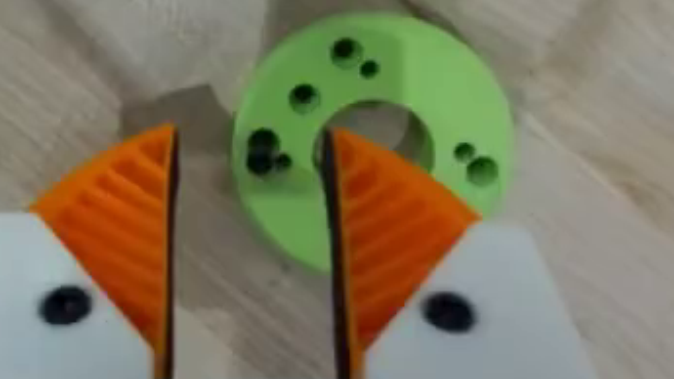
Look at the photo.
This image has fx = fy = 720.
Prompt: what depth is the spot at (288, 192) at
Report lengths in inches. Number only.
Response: 9.1

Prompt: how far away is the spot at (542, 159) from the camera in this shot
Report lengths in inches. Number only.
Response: 10.1

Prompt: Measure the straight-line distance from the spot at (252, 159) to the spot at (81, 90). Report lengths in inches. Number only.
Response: 2.6

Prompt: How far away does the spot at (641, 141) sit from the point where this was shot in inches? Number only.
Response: 10.2

